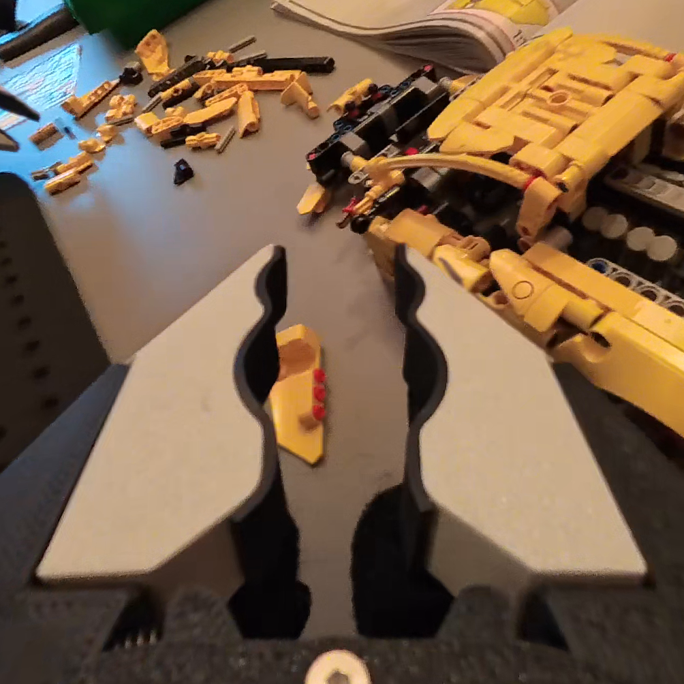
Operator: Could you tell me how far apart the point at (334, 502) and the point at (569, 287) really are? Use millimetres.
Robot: 106
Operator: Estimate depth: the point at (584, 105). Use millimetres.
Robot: 164
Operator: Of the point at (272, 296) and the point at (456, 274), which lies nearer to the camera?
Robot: point at (272, 296)
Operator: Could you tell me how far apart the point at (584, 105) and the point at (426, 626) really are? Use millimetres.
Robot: 164
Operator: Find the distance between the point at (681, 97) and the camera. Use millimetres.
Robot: 157
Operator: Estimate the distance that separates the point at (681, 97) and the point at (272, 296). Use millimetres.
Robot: 136
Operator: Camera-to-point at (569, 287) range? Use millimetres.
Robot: 157
